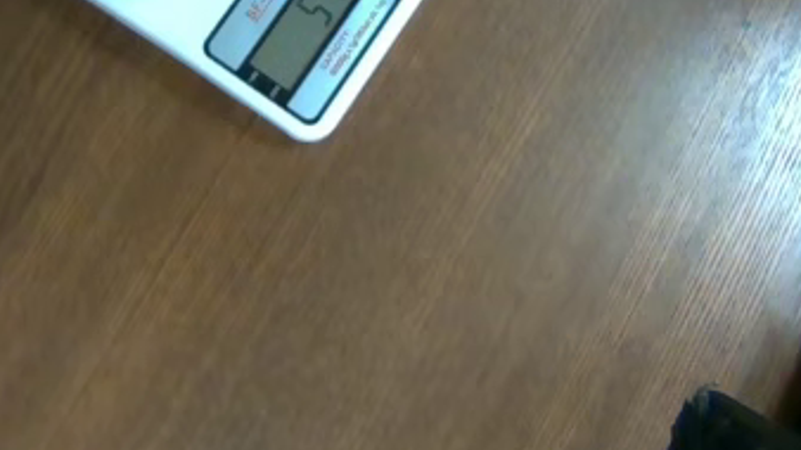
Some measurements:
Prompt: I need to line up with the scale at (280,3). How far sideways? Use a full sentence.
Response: The arm's lateral step to align the jaws with the scale at (280,3) is 1.9 centimeters left.

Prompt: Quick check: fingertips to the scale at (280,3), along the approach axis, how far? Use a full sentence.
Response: The approach-axis offset between the TCP and the scale at (280,3) is 24.1 centimeters.

